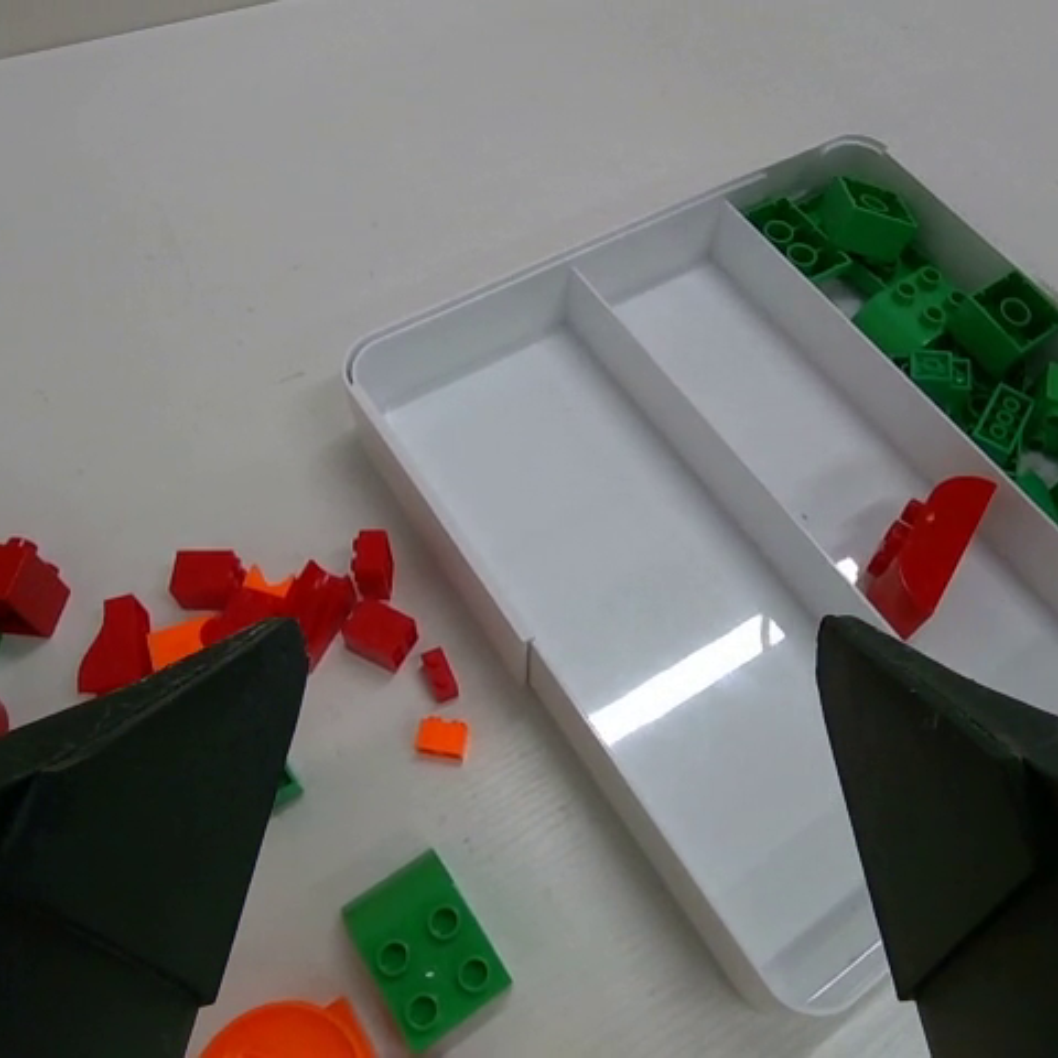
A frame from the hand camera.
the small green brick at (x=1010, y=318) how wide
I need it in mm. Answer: 37 mm
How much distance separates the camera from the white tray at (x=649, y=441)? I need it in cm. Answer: 34.8 cm
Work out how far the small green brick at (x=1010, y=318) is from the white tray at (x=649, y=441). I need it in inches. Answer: 6.3 in
